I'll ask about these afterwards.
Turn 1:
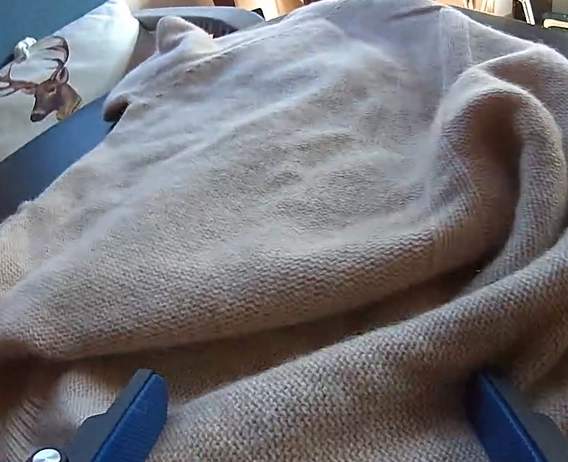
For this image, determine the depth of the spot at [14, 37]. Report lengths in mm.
Approximately 681 millimetres.
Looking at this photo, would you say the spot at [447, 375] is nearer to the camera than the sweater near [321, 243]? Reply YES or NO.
YES
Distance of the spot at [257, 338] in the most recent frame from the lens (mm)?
It's roughly 127 millimetres from the lens.
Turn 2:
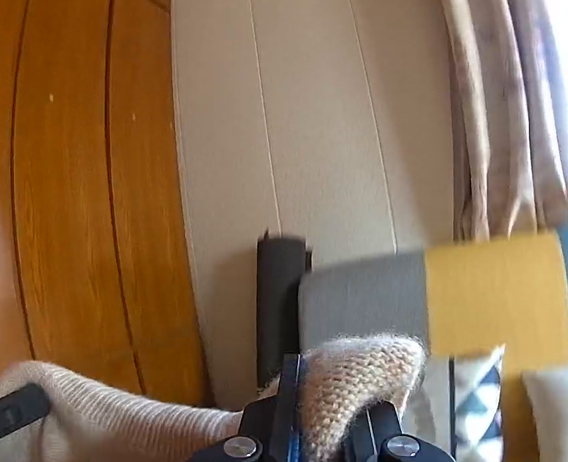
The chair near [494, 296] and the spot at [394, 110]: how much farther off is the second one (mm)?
By about 353 millimetres.
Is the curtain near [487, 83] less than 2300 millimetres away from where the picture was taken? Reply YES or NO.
YES
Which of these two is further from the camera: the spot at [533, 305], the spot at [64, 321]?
The spot at [64, 321] is further away.
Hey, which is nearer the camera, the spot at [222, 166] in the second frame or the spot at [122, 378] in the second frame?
The spot at [122, 378] in the second frame is in front.
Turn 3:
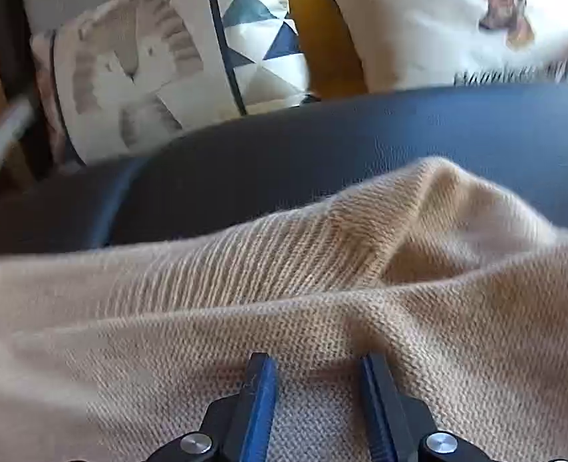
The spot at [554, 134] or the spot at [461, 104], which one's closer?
That would be the spot at [554, 134].
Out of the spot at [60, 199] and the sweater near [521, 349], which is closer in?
The sweater near [521, 349] is nearer.
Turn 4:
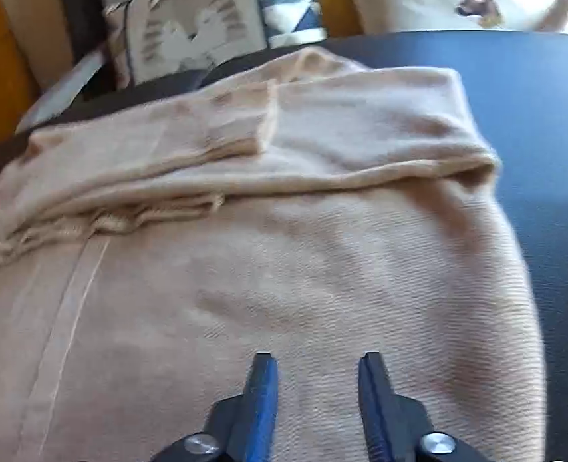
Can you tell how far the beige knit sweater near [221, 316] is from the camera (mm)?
Roughly 177 millimetres.
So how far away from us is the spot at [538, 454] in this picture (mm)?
Roughly 98 millimetres.
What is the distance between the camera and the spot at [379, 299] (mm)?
Maybe 164 millimetres.
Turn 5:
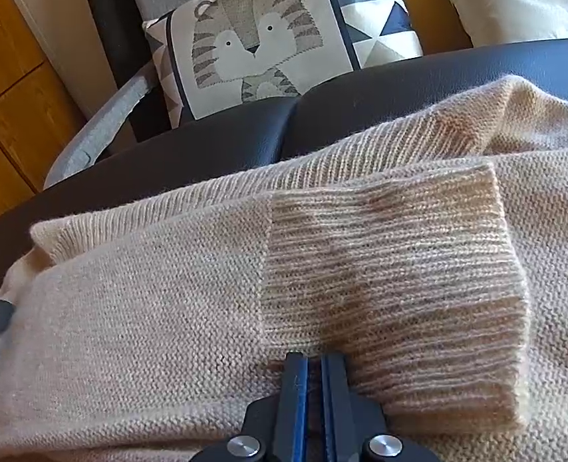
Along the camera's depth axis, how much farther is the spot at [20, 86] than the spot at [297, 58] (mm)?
Roughly 393 millimetres farther from the camera.
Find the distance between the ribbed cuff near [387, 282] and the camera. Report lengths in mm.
The camera is 113 millimetres from the ribbed cuff near [387, 282].
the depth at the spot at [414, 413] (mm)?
The depth is 86 millimetres.
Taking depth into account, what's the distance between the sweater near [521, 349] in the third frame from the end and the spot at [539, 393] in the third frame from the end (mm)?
It comes to 16 millimetres.
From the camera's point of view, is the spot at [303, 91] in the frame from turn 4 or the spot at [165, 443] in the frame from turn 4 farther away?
the spot at [303, 91] in the frame from turn 4
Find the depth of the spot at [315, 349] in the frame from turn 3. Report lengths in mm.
The spot at [315, 349] in the frame from turn 3 sits about 118 millimetres away.
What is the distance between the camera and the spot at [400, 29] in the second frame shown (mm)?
About 1231 millimetres from the camera.
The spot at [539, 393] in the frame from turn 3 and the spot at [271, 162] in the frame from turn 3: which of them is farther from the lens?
It's the spot at [271, 162] in the frame from turn 3.
